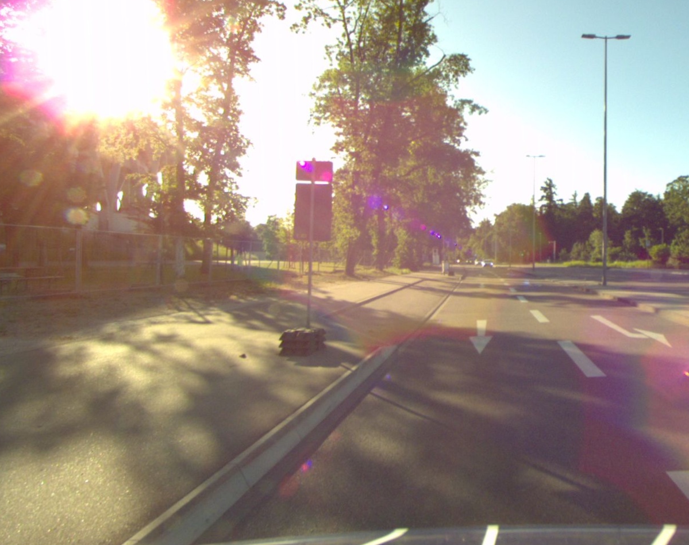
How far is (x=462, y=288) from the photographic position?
28409 millimetres

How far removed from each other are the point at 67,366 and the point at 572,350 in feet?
24.8

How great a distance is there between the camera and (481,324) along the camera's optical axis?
1302 centimetres

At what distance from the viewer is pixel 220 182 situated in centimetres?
3113

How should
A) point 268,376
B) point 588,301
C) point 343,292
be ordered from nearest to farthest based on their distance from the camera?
1. point 268,376
2. point 588,301
3. point 343,292

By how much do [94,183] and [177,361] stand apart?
32.7m

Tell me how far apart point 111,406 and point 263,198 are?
24533mm

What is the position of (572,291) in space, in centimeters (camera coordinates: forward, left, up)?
(2201, -1036, -89)

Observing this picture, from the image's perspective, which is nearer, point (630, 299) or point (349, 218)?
point (630, 299)

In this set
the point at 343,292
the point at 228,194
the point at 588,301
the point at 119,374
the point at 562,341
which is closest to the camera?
the point at 119,374

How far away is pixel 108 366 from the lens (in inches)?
338

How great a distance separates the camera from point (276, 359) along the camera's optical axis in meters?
8.74

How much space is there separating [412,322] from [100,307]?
8.08 m

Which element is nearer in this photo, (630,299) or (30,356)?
(30,356)

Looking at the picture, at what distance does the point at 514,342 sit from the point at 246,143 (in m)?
25.7

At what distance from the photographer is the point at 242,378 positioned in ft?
24.5

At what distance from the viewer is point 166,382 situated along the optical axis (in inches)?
293

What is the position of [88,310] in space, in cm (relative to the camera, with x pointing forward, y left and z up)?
(1538, 593, -93)

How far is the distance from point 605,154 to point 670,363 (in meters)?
19.0

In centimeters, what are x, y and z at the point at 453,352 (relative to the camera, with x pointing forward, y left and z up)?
(938, -204, -146)

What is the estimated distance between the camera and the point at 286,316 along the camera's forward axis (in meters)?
14.5

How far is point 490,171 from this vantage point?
56.9 meters

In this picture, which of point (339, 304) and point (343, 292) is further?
point (343, 292)
